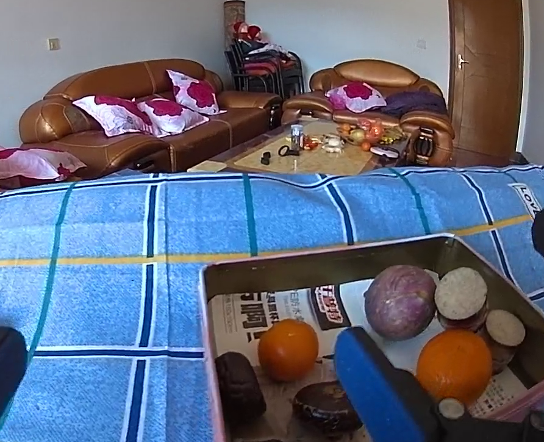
Query: Who is nearer to the camera, pixel x=297, y=167 or pixel x=16, y=127?
Result: pixel x=297, y=167
Query: Who is nearer to the camera, pixel x=421, y=276 or pixel x=218, y=158?
Result: pixel x=421, y=276
Query: Who is nearer to the camera, pixel x=226, y=320 or pixel x=134, y=366?
Result: pixel x=134, y=366
Query: How much distance lies between pixel x=218, y=158 and pixel x=297, y=167, point to point (meters)?
Result: 0.38m
Query: Need depth of pixel x=155, y=34 from the camera. Answer in meters.
Result: 3.07m
Query: Any idea how far pixel x=16, y=127 is from pixel x=421, y=276 (meters)?
Result: 2.60m
Query: what is distance between pixel x=134, y=366 and pixel x=155, y=34
Answer in meters.
Result: 3.54m
